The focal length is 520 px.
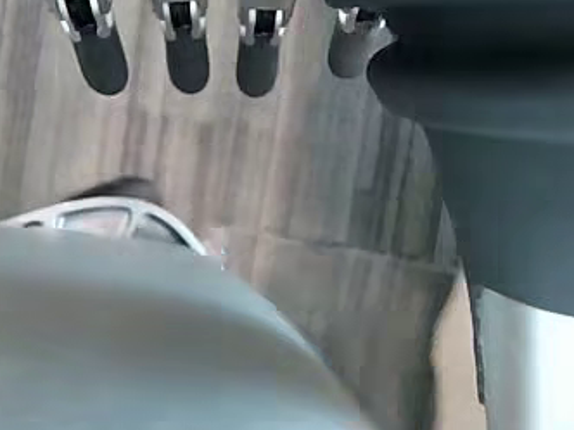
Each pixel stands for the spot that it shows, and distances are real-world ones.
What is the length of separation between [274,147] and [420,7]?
590 millimetres

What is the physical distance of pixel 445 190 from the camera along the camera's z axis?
7.7cm

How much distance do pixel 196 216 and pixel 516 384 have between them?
0.571 meters

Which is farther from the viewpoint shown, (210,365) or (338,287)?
(338,287)

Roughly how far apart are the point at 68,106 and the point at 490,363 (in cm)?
59.1

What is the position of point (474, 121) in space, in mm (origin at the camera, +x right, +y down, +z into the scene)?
(22, -11, 63)

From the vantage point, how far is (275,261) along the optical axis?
0.661 m

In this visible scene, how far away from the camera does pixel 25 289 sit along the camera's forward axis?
0.123 m

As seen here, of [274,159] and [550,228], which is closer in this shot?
[550,228]

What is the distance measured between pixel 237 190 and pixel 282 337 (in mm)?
518

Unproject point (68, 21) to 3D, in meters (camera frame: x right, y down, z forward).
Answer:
(-0.063, -0.056, 0.143)

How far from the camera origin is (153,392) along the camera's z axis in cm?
9.8

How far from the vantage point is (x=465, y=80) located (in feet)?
0.203

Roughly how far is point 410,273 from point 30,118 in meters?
0.512

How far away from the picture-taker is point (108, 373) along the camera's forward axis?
0.331 ft

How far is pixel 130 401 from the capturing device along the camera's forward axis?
9.6 cm

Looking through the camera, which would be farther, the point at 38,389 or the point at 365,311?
the point at 365,311

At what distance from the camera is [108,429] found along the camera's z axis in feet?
0.291

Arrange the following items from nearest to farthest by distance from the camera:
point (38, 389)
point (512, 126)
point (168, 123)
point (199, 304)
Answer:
point (512, 126), point (38, 389), point (199, 304), point (168, 123)

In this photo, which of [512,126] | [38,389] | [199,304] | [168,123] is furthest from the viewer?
[168,123]

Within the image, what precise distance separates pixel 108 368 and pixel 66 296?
0.095 feet

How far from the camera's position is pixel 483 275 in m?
0.076

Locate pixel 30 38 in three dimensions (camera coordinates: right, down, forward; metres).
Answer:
(-0.292, -0.200, 0.561)
